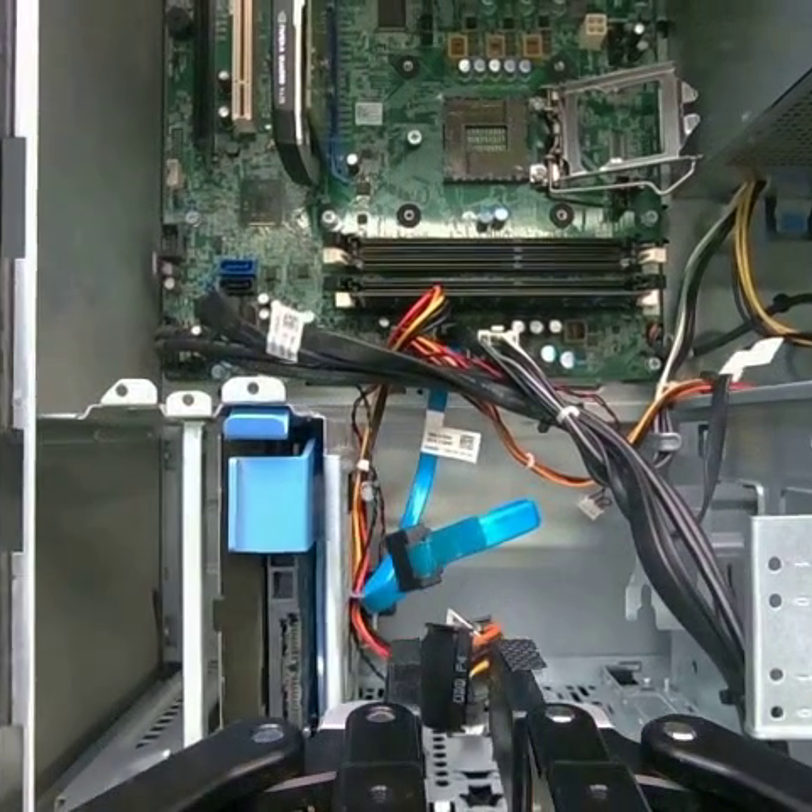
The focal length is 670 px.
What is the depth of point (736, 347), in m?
0.337
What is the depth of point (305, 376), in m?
0.263
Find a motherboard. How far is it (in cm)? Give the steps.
Position in the image: (369, 153)
Edges: (164, 182), (660, 192)
Apparent span = √((660 - 164)² + (192 - 182)²) = 496 px
True span ≈ 24.1 cm
Depth = focal length × true span / apparent span = 670 × 24.1 / 496 = 32.6 cm
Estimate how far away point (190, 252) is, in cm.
32.6
